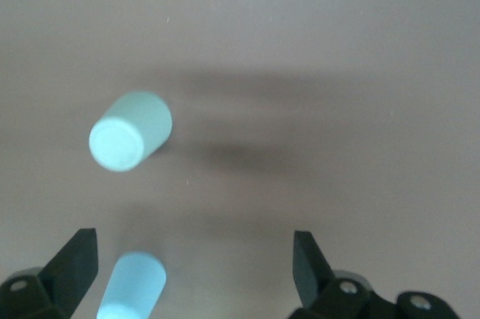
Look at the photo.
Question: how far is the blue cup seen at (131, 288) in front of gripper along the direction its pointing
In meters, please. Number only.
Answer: 0.228

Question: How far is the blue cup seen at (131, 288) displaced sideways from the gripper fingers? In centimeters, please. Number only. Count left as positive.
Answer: 9.8

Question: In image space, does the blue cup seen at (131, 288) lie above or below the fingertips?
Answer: below

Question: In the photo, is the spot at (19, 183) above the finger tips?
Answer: yes

